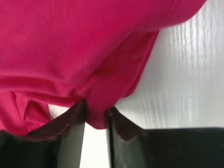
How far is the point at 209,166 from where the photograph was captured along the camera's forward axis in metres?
0.031

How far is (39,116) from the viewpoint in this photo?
0.557 feet

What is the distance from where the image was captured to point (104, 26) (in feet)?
0.348

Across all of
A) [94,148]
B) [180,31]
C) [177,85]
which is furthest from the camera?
[94,148]

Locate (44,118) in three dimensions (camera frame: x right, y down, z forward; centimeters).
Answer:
(-7.6, 3.8, 17.3)

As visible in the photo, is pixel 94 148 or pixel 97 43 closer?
pixel 97 43

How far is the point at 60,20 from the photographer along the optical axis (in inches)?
4.47

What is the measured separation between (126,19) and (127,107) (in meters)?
0.080

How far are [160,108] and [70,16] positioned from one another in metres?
0.103

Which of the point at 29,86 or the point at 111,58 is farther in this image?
the point at 29,86

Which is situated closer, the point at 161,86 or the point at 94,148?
the point at 161,86

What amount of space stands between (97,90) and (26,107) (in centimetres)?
8.9

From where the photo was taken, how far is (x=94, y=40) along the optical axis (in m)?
0.111

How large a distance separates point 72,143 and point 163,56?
0.084 meters

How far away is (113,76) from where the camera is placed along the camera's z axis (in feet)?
0.405

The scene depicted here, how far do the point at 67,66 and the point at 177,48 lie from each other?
0.081m

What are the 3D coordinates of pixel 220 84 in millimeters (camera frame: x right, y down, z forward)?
(78, 1, 117)

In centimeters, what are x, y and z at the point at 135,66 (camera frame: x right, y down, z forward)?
(1.7, -1.3, 11.7)

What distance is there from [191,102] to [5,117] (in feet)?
0.644

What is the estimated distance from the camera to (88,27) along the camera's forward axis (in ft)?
0.362

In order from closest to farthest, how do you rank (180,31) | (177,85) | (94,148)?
1. (180,31)
2. (177,85)
3. (94,148)

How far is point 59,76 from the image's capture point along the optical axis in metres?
0.128

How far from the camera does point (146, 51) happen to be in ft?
0.365
